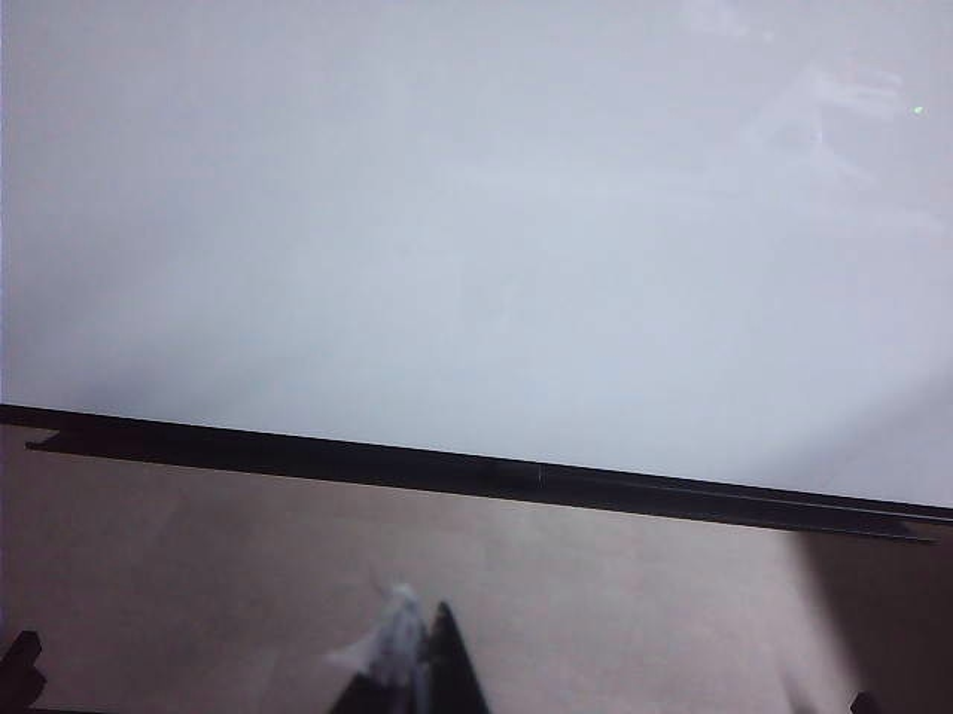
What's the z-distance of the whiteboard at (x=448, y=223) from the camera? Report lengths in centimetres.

39.6 cm

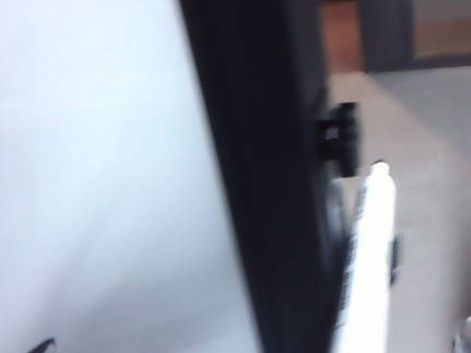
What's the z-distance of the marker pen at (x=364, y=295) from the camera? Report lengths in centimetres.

16.3 cm

